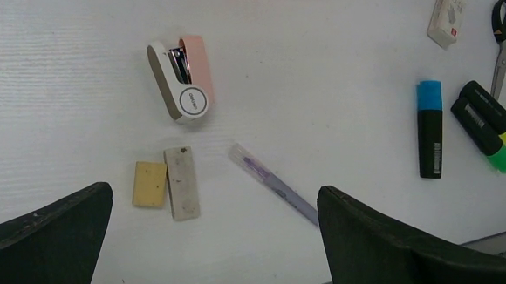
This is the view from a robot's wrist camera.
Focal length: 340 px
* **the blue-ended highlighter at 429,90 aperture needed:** 2.4 cm
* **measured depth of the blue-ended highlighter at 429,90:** 35.9 cm
